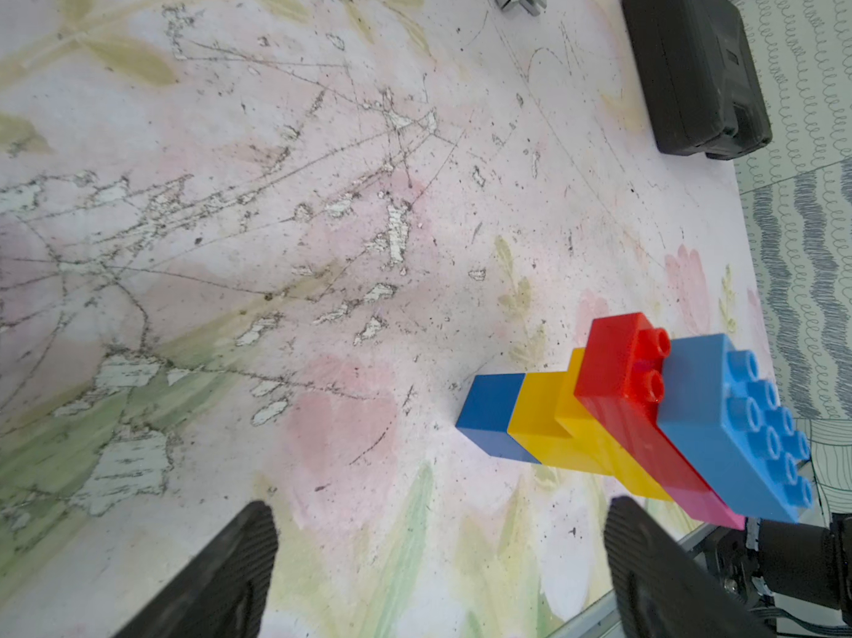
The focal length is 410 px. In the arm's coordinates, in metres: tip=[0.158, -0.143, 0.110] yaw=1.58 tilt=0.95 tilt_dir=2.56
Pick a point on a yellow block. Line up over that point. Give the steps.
Yellow block: pixel (582, 426)
Going straight down, the gripper lands at: (290, 474)
Offset right in the picture ≈ 0.080 m
Offset up in the picture ≈ 0.018 m
Picture right, in the arm's axes = (cos(yaw), sin(yaw)) = (cos(1.58), sin(1.58)) = (-0.009, 1.000)
Picture up, in the arm's axes = (-sin(yaw), cos(yaw)) = (-1.000, -0.009)
Move = offset right × picture right + offset up × picture up = 0.080 × (-0.009, 1.000) + 0.018 × (-1.000, -0.009) = (-0.019, 0.080) m
Goal = tip + move = (0.158, -0.143) + (-0.019, 0.080) = (0.139, -0.063) m
Distance to move = √((-0.019)² + 0.080²) = 0.082 m
Already lined up (within 0.02 m)? 0.082 ≥ 0.02, so no
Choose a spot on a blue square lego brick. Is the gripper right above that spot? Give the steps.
Blue square lego brick: pixel (726, 423)
Going straight down, the gripper lands at: (290, 474)
Offset right in the picture ≈ 0.079 m
Offset up in the picture ≈ 0.020 m
Picture right, in the arm's axes = (cos(yaw), sin(yaw)) = (cos(1.58), sin(1.58)) = (-0.009, 1.000)
Picture up, in the arm's axes = (-sin(yaw), cos(yaw)) = (-1.000, -0.009)
Move = offset right × picture right + offset up × picture up = 0.079 × (-0.009, 1.000) + 0.020 × (-1.000, -0.009) = (-0.021, 0.079) m
Goal = tip + move = (0.158, -0.143) + (-0.021, 0.079) = (0.137, -0.064) m
Distance to move = √((-0.021)² + 0.079²) = 0.082 m
Lined up (within 0.02 m)? 0.082 ≥ 0.02, so no
